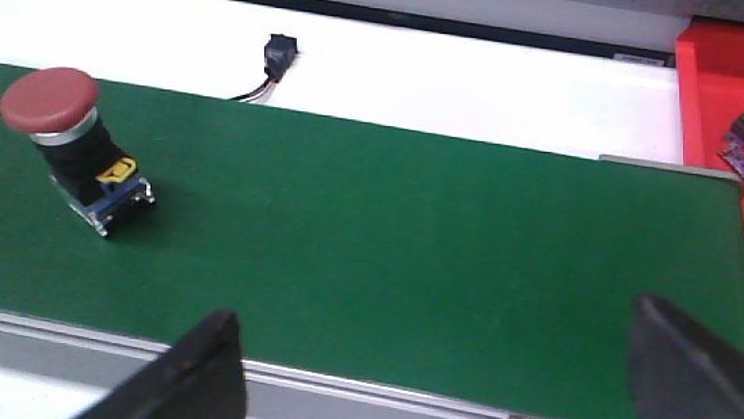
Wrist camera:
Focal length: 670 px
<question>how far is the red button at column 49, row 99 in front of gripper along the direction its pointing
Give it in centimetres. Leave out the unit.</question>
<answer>16.3</answer>
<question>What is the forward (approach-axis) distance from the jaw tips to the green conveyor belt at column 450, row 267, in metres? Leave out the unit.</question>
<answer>0.184</answer>
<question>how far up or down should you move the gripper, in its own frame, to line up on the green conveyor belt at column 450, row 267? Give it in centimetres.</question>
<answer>8.3 down</answer>
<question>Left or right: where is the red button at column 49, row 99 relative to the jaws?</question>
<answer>left</answer>
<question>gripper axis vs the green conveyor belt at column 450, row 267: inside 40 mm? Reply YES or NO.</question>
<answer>NO</answer>
